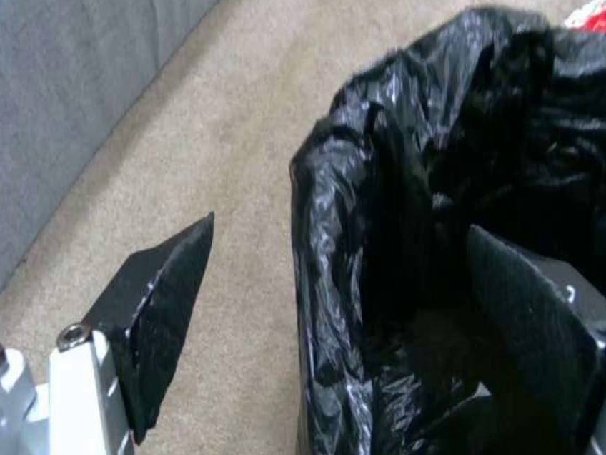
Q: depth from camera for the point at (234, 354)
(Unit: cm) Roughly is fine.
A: approx. 38 cm
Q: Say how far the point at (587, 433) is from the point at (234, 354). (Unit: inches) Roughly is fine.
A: approx. 13 in
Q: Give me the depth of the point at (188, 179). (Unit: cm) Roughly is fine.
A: approx. 47 cm
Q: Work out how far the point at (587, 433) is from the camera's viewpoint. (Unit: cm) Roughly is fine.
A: approx. 7 cm
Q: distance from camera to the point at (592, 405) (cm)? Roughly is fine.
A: approx. 7 cm
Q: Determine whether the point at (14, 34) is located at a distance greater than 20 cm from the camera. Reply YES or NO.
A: YES
